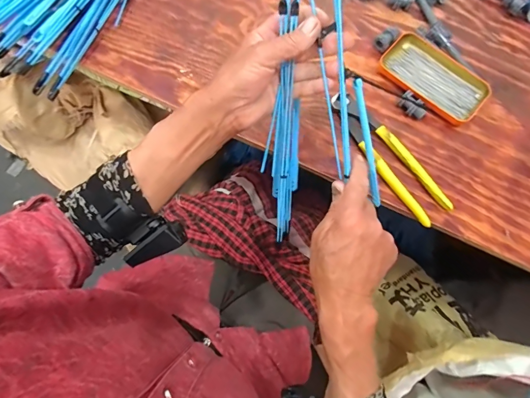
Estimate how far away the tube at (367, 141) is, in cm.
37.9
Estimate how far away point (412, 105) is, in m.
0.452
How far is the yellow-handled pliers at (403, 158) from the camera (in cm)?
44.5
